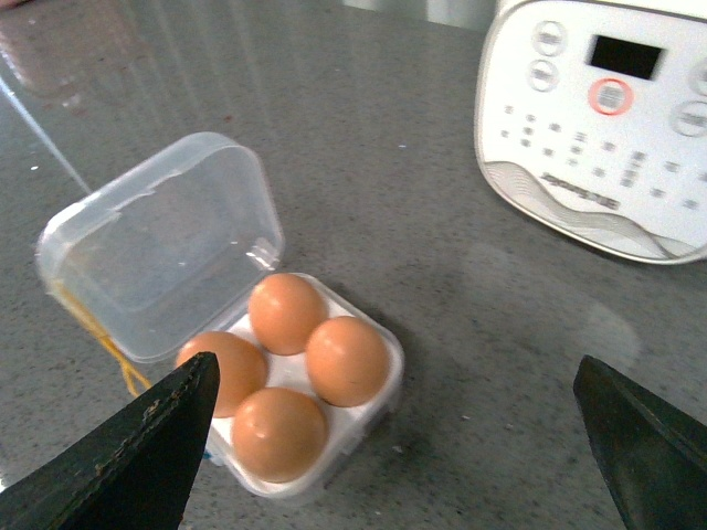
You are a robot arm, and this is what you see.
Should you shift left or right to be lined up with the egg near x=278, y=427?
Left.

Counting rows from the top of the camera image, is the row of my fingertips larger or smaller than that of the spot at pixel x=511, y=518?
Smaller.

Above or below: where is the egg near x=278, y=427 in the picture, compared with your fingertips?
Below.

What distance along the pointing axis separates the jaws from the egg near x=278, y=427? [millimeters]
51 mm.

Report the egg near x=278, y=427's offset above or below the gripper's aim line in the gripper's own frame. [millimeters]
Down by 80 mm.

